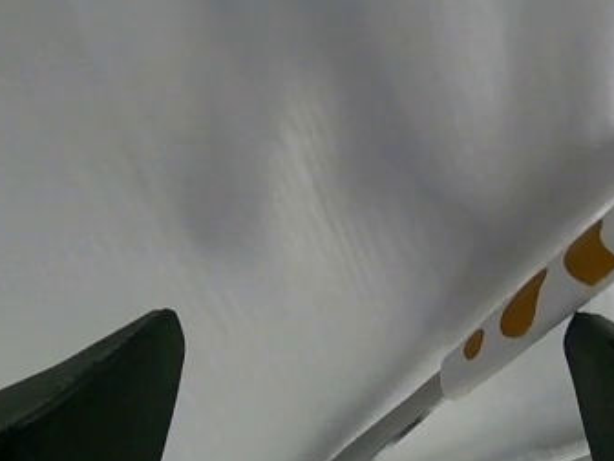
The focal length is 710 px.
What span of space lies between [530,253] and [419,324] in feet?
0.106

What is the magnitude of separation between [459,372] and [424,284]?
2.4 centimetres

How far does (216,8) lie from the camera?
5.70 inches

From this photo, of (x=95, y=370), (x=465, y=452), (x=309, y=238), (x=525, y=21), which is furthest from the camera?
(x=465, y=452)

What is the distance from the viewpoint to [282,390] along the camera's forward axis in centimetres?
18.6

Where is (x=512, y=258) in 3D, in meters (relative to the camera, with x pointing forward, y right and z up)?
(0.159, 0.047, -0.006)

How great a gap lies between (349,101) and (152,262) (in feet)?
0.205

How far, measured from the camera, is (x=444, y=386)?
0.573ft

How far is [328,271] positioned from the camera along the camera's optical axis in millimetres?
168

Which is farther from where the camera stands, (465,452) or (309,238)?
(465,452)

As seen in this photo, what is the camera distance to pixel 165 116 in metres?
0.157

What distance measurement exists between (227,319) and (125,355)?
5.8 cm

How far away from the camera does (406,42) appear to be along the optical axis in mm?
142

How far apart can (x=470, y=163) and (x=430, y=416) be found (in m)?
0.071

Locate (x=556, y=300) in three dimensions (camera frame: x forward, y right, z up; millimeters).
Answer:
(146, 53, -15)

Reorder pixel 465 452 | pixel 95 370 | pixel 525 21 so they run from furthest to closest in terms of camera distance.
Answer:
pixel 465 452
pixel 525 21
pixel 95 370

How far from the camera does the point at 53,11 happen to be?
15.1cm

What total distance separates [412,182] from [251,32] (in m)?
0.046

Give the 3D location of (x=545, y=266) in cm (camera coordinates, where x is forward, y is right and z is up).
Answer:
(15.8, 5.5, -0.8)

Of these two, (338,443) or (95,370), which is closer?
(95,370)

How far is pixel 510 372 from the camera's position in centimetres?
17.3

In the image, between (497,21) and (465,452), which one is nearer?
(497,21)

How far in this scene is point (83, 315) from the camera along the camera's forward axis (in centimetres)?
18.5
